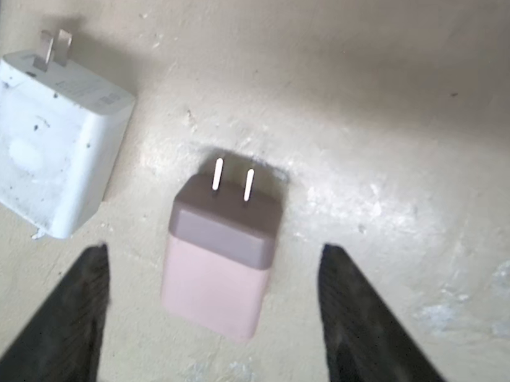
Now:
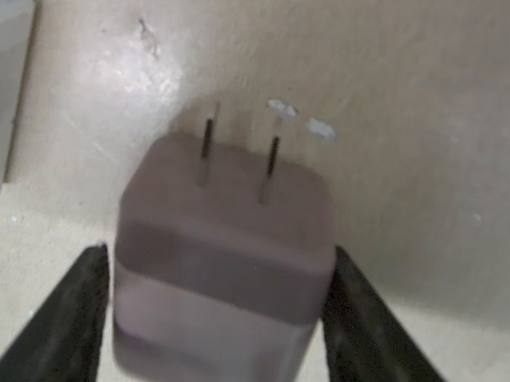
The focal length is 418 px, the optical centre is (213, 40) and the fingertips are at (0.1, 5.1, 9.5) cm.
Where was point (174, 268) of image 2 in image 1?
[198, 237]
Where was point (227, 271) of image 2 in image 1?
[223, 239]
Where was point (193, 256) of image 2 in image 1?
[208, 230]
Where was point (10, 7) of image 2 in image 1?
[125, 99]
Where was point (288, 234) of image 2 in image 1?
[256, 223]
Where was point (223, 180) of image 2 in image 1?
[225, 197]
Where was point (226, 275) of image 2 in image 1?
[222, 241]
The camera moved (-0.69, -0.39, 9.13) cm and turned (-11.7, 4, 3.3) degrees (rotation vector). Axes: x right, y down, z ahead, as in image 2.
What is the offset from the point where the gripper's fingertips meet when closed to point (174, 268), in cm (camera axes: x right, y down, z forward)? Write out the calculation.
In image 1: (198, 237)
Lens distortion: small, but non-square pixels can throw off triangulation
Depth ≈ 7.9 cm
Right of the camera ≈ -0.7 cm
Down from the camera ≈ 4.0 cm
Offset = (right, down, depth) − fingertips = (-0.7, 4.0, 7.9) − (0.1, 5.1, 9.5) = (-0.8, -1.1, -1.6) cm
Would closing now pinch that exact spot? maybe
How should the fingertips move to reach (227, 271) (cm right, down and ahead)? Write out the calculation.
In image 1: (223, 239)
Lens distortion: small, but non-square pixels can throw off triangulation
Depth ≈ 7.7 cm
Right of the camera ≈ 0.3 cm
Down from the camera ≈ 3.9 cm
Offset = (right, down, depth) − fingertips = (0.3, 3.9, 7.7) − (0.1, 5.1, 9.5) = (0.2, -1.2, -1.8) cm
Would closing now pinch that exact spot? no
